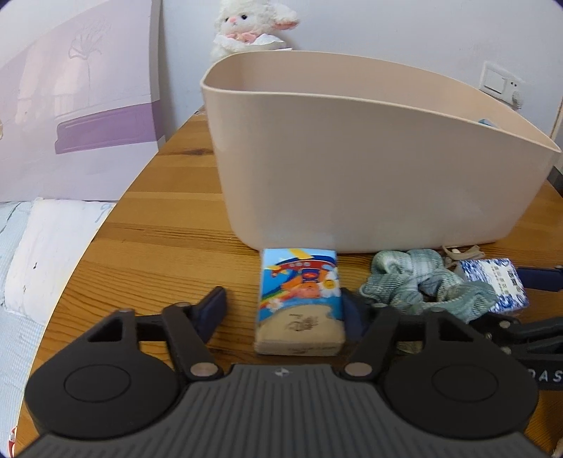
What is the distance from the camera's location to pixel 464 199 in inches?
5.61

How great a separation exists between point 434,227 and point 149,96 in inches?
22.89

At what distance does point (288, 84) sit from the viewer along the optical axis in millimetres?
267

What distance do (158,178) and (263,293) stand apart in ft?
0.662

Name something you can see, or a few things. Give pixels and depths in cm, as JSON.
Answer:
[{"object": "blue-and-white tissue pack", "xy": [500, 282], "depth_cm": 14.6}, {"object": "cartoon-printed tissue pack", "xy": [299, 299], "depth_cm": 14.4}, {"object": "green scrunchie", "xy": [422, 282], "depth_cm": 15.3}, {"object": "white plush lamb", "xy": [246, 28], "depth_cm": 36.7}, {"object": "purple-printed board", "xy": [78, 105], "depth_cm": 46.4}, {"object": "beige plastic bin", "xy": [352, 169], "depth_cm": 12.6}]

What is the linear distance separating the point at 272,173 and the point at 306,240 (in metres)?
0.056

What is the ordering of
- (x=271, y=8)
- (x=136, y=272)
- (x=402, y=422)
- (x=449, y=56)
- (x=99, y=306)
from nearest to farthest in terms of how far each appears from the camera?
(x=402, y=422) → (x=99, y=306) → (x=136, y=272) → (x=271, y=8) → (x=449, y=56)

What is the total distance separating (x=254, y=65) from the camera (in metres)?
0.244

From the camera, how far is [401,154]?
0.385 ft

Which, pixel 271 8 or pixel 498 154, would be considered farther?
pixel 271 8

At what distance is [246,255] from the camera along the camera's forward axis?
0.195 metres

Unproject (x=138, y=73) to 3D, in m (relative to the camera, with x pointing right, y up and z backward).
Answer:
(-0.317, 0.341, -0.438)

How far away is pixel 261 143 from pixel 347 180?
4.8 cm

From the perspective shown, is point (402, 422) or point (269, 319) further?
point (269, 319)

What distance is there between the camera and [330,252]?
0.169 metres

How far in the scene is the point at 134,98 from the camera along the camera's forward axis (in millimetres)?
470

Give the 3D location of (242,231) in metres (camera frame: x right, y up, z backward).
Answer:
(-0.027, -0.001, -0.175)

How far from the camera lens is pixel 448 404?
0.040 metres
